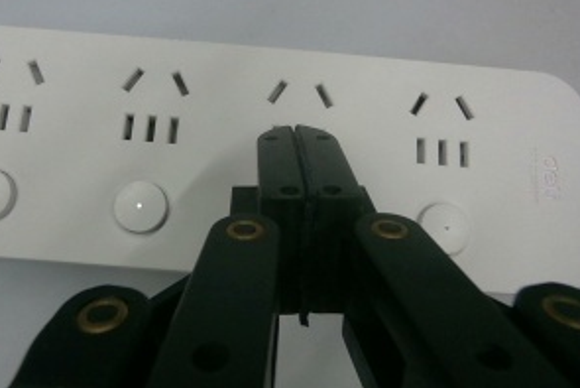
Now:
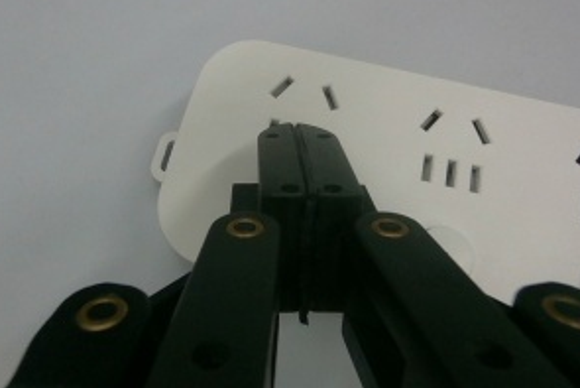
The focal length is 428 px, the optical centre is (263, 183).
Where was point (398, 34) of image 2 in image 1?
out of view
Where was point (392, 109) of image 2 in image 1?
[96, 75]
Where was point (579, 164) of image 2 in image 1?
[270, 102]
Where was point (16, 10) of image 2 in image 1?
out of view
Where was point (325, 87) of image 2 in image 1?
[32, 62]
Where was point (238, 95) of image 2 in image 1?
out of view
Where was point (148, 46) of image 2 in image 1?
out of view
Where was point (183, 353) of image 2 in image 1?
on the gripper
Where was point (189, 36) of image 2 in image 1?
out of view
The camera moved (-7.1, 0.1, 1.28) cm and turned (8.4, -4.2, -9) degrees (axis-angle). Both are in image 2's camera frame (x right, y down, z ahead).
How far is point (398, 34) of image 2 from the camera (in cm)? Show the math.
Match in image 1: out of view, so can't triangulate
Depth: about 16.4 cm
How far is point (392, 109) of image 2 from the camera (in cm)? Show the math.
Match in image 1: (96, 75)
Lens distortion: small
Without the rotation = (96, 75) rotated by (-8.4, 4.2, 9) degrees = (148, 120)
Disparity in x = 148 - 392 = -244 px
Pixels from centre = 148 - 263 = -115 px
Depth = (focal length * move right - pixels from centre * move ahead) / disparity = (428 * (-7.1) - (-115) * 1.28) / (-244) = (-3038.8 - (-147.2)) / (-244) = -2891.6 / (-244) = 11.9 cm
